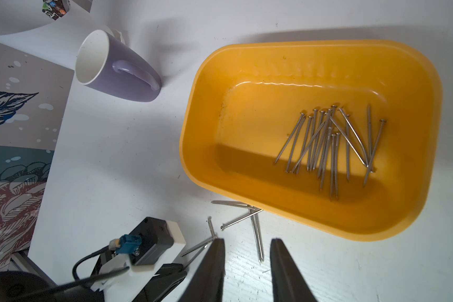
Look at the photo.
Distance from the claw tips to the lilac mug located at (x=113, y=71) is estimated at 29 centimetres.
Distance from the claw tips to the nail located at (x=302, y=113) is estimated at 18 centimetres.
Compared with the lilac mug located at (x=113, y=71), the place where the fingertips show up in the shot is lower.
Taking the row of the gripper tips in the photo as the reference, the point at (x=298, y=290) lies below it.
